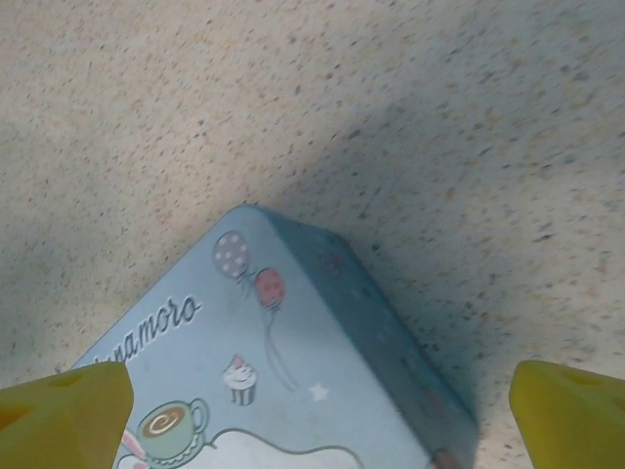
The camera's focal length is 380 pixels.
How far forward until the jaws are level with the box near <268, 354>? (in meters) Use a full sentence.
The remaining forward travel before the fingers are even with the box near <268, 354> is 0.030 m.
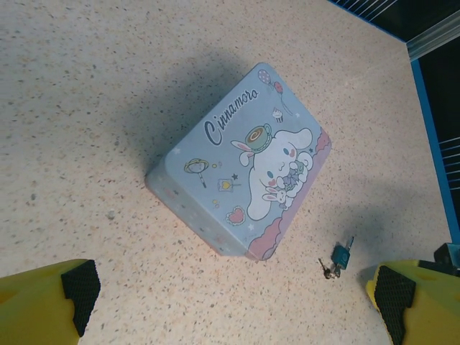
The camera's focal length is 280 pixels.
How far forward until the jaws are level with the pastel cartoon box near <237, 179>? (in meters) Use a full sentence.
The remaining forward travel before the fingers are even with the pastel cartoon box near <237, 179> is 0.152 m.
